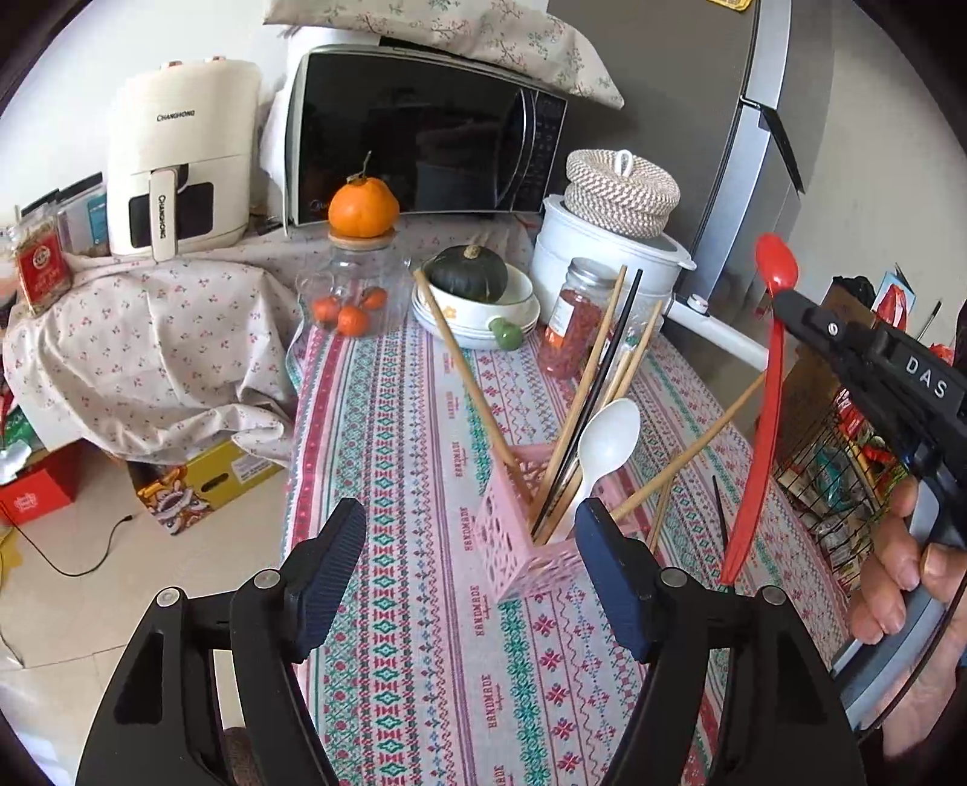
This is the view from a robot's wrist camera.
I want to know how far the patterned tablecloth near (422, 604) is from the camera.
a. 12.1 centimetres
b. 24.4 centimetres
b

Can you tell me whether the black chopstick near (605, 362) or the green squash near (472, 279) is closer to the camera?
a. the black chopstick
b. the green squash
a

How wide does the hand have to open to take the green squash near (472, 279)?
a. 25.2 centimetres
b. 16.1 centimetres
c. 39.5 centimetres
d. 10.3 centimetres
d

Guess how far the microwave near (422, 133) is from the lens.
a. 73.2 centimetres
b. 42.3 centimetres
b

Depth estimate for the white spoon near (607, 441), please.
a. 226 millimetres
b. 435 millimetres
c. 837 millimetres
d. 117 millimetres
a

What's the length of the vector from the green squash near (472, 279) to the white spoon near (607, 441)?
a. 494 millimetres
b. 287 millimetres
b

